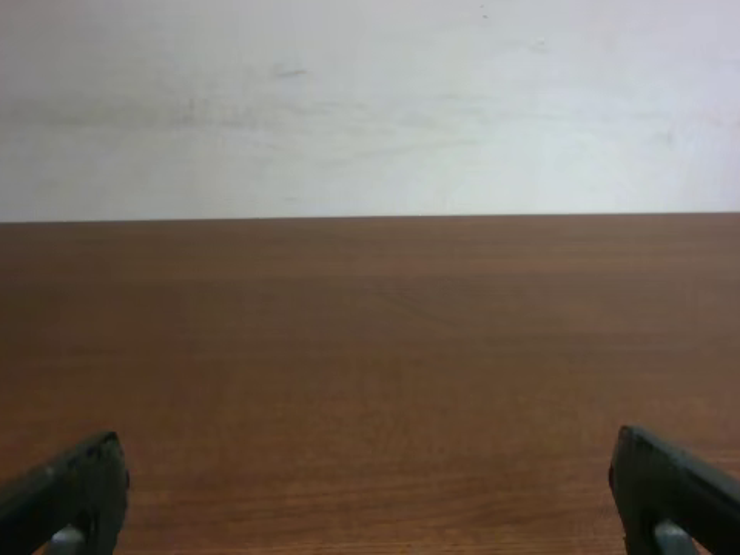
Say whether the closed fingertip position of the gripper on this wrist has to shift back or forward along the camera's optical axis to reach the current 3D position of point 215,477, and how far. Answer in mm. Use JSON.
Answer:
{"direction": "forward", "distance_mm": 203}

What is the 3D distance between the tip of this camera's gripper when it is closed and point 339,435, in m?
0.243

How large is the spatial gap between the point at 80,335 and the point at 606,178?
2.038 feet

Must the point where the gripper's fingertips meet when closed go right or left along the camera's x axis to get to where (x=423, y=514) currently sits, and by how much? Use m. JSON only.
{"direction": "right", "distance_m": 0.030}

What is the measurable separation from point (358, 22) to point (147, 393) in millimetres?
434

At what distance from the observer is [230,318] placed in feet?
1.456

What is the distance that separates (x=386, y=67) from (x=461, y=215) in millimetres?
205

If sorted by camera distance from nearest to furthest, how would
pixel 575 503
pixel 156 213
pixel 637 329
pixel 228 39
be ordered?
pixel 575 503
pixel 637 329
pixel 228 39
pixel 156 213

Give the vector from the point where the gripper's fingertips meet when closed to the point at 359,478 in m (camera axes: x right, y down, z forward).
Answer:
(-0.006, 0.086, 0.201)

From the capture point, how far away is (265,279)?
0.504 metres

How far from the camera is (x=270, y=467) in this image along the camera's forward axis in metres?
0.304

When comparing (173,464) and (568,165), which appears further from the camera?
(568,165)

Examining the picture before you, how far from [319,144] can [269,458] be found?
0.401 meters

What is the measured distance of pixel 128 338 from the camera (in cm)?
41.9

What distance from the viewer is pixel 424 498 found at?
0.285 metres

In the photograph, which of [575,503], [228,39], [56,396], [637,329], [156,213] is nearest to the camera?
[575,503]

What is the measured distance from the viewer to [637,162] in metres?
0.638

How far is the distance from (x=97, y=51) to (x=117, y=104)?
0.056m

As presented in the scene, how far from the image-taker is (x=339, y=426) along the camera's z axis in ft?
1.095

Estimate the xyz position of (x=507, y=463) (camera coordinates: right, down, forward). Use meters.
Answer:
(0.085, 0.115, 0.307)

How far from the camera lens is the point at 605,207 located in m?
0.663

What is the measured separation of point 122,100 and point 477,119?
41.2cm

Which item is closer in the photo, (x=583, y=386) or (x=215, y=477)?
(x=215, y=477)

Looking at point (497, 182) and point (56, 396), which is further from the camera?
point (497, 182)

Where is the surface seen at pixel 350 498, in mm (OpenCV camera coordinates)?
(-11, 126, 285)

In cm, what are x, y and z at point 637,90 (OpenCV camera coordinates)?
(32.2, -22.5, 59.6)

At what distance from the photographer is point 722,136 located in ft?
2.064
